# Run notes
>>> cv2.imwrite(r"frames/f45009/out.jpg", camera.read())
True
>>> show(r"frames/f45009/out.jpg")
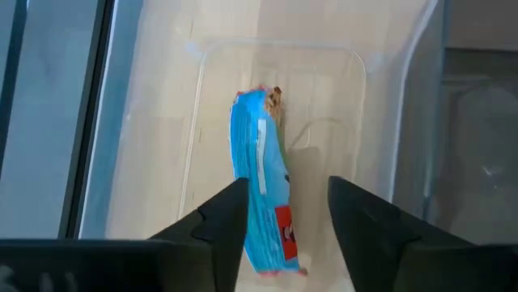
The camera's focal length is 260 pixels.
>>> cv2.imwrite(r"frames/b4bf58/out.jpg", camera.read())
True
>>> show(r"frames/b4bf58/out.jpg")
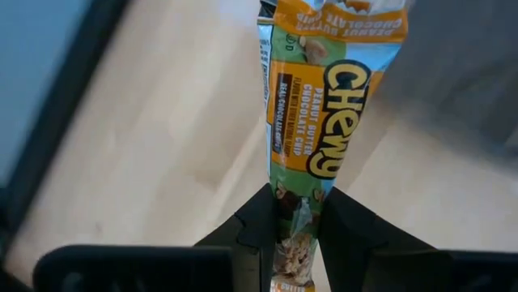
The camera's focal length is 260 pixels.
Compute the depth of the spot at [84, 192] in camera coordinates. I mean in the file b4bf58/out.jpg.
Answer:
Seen from the camera, the spot at [84, 192] lies at a depth of 23.8 centimetres.
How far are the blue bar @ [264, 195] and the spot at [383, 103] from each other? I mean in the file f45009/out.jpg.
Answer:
Measured in 3D, the distance from the blue bar @ [264, 195] to the spot at [383, 103] is 9.9 centimetres.
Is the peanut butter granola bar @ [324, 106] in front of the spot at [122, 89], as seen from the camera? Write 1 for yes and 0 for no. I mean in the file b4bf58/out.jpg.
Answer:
1
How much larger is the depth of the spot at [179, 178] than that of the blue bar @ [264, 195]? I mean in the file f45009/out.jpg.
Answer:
Compared with the blue bar @ [264, 195], the spot at [179, 178] is farther from the lens by 3.2 centimetres.
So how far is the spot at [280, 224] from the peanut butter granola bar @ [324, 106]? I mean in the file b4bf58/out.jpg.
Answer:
The Euclidean distance from the spot at [280, 224] to the peanut butter granola bar @ [324, 106] measures 4.3 centimetres.
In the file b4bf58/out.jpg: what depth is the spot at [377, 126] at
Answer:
Along the camera's viewing axis, the spot at [377, 126] is 21.1 centimetres out.
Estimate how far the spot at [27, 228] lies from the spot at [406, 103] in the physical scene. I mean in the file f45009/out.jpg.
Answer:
The spot at [406, 103] and the spot at [27, 228] are 29.5 centimetres apart.
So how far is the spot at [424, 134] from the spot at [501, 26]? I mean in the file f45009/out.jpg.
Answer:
A straight line from the spot at [424, 134] to the spot at [501, 26] would be 6.7 centimetres long.
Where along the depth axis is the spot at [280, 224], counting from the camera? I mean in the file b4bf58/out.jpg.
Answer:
The picture puts the spot at [280, 224] at a depth of 9.1 centimetres.
